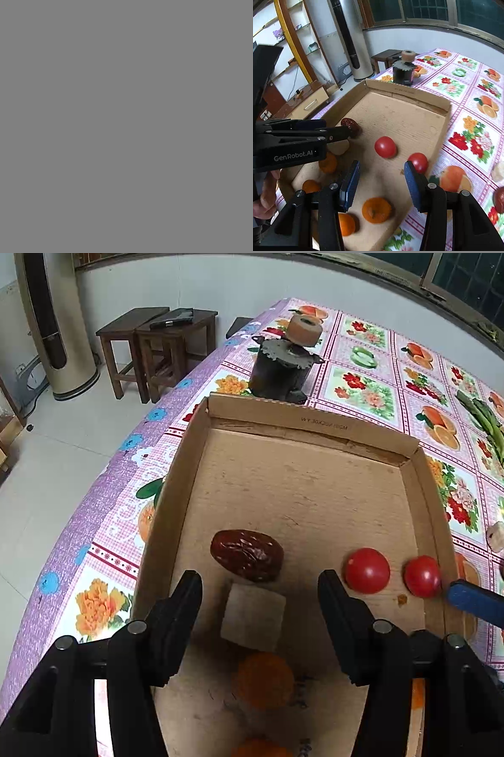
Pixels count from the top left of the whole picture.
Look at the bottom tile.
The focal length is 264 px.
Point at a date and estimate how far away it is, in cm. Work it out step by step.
Position in the image: (246, 554)
Edge pixels: (211, 542), (282, 565)
Size in pixels = sqrt((282 - 211)**2 + (565 - 542)**2) = 75 px
Actual size ~ 4.4 cm
Depth = focal length * actual size / size in pixels = 264 * 4.4 / 75 = 15.5 cm
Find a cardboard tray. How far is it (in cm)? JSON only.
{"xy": [314, 422], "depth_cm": 21.1}
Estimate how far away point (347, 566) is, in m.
0.163
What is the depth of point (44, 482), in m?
0.996
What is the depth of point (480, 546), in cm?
20.9
